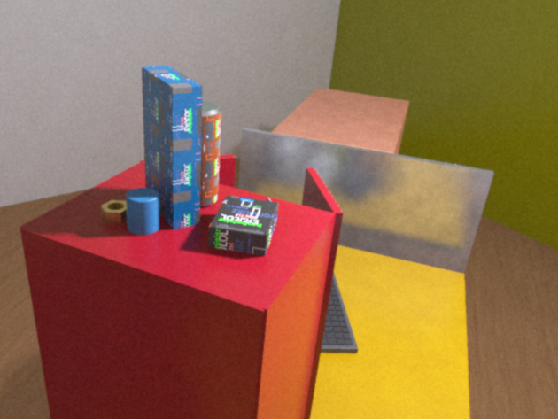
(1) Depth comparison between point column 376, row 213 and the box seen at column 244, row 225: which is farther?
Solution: point column 376, row 213
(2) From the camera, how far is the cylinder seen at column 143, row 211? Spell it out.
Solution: sixty centimetres
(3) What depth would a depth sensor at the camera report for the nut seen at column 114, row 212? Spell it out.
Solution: sixty-three centimetres
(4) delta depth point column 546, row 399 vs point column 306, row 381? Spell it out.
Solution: one hundred forty-five centimetres
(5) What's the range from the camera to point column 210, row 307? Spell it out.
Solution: fifty-four centimetres
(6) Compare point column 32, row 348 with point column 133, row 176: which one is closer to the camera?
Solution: point column 133, row 176
